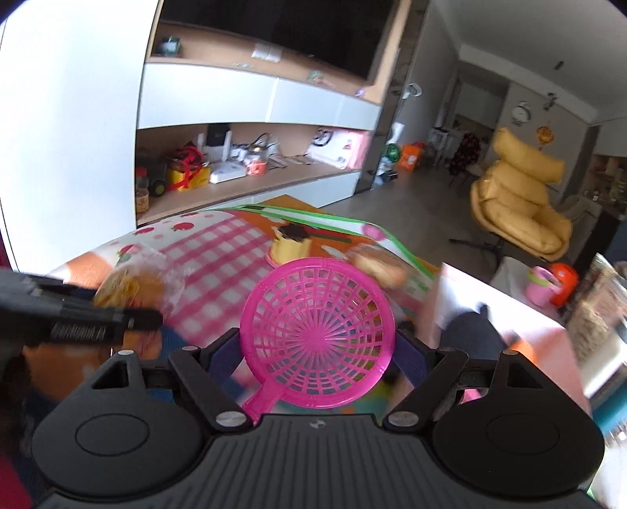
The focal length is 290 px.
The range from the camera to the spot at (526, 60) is 2.877m.
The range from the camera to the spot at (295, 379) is 0.121m.
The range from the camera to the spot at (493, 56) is 3.440m.
